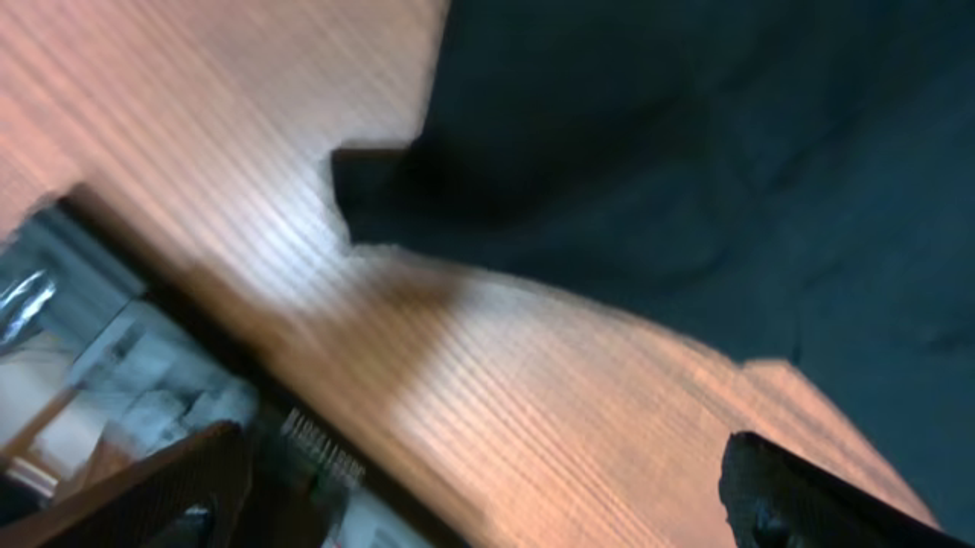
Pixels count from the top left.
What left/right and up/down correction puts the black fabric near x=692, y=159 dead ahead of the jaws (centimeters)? Right 7.0 cm, up 3.4 cm
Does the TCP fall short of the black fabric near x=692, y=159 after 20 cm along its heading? Nope
